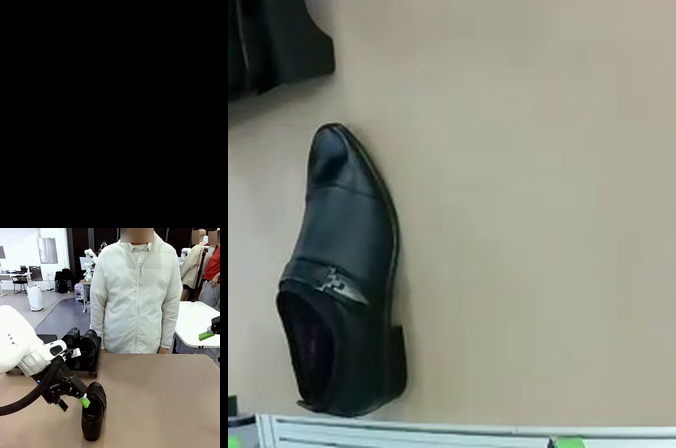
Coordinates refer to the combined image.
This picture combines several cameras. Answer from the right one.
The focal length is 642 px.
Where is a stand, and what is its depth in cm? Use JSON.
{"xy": [299, 0], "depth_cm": 60.7}
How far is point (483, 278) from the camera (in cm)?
52.6
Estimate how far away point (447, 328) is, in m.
0.559
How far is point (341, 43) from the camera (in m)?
0.621
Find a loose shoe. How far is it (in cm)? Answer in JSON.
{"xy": [343, 281], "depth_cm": 55.2}
